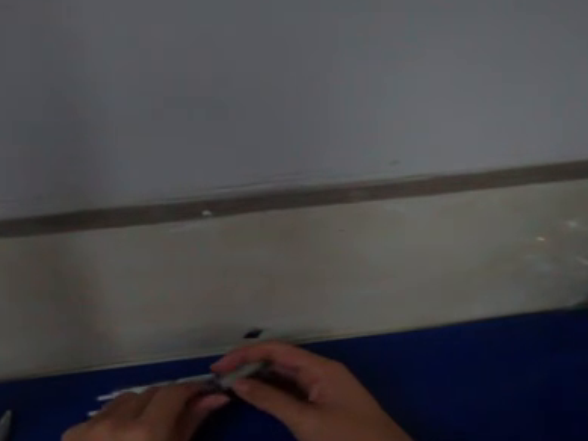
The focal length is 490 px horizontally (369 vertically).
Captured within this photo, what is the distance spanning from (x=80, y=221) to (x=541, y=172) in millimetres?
273

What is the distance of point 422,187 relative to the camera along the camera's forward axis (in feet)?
1.047

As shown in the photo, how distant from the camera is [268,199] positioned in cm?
28.6

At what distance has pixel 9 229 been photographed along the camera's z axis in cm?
24.2

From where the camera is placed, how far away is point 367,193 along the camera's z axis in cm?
30.7

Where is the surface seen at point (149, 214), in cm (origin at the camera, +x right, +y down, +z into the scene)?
(-7.9, -0.5, 26.5)

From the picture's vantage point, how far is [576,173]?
0.354 meters

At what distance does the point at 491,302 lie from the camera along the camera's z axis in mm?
446

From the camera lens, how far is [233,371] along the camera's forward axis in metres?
0.321

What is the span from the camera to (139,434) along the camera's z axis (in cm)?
23.7

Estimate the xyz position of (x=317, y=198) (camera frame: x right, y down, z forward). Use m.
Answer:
(0.011, -0.016, 0.296)

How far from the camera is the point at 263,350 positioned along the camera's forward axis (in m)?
0.322

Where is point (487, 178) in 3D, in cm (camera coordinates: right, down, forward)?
(10.9, -2.9, 33.3)
